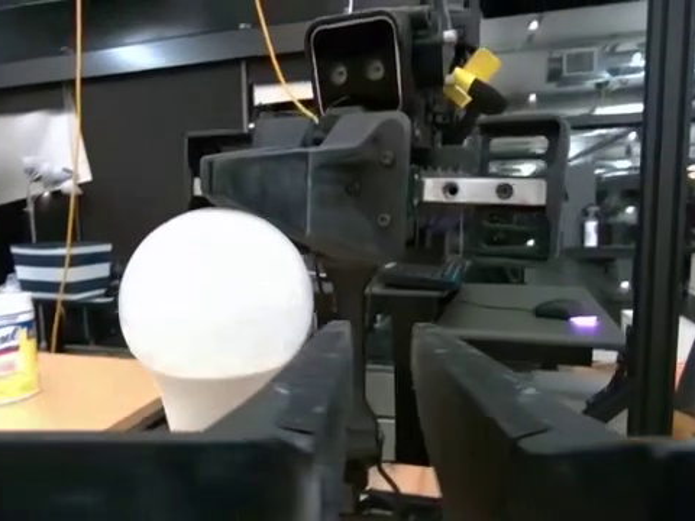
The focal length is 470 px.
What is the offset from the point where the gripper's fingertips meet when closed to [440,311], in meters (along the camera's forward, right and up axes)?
(0.941, 0.200, -0.095)

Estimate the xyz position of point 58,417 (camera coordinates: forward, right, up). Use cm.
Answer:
(81.8, -52.3, -28.4)

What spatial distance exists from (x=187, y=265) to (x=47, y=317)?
238.6cm

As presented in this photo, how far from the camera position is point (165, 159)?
10.764ft

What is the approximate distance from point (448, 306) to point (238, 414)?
1.12 meters

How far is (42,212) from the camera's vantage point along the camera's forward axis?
3423mm

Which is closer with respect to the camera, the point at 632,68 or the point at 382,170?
the point at 382,170

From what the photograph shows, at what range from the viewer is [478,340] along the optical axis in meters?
0.91

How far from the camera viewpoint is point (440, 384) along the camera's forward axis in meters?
0.08

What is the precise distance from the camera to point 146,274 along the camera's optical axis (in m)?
0.13

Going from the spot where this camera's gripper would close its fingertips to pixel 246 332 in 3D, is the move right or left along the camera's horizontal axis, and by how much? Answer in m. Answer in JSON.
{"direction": "left", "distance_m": 0.034}

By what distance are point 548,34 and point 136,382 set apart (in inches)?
117.46

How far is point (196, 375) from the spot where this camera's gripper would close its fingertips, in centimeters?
5.3

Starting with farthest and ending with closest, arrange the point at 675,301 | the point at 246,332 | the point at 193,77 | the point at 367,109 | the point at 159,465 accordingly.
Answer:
the point at 193,77 → the point at 675,301 → the point at 367,109 → the point at 246,332 → the point at 159,465

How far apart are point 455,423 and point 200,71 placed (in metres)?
3.56

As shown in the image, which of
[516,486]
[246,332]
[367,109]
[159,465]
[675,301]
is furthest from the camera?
[675,301]

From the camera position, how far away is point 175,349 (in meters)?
0.13

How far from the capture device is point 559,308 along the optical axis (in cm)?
99.3

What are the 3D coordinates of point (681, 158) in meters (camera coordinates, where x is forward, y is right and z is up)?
(0.520, 0.364, 0.111)

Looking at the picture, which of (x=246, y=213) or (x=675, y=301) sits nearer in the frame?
(x=246, y=213)

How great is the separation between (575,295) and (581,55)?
2276mm

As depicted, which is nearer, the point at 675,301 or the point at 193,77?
the point at 675,301

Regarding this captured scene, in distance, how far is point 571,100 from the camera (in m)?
2.87

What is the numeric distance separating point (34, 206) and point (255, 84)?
193.0 cm

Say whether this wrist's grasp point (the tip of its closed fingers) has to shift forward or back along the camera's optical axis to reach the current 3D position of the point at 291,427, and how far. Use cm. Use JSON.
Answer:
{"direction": "back", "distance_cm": 5.1}

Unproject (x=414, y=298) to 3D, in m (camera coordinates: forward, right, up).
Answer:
(0.952, 0.135, -0.078)

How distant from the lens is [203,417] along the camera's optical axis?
0.14 meters
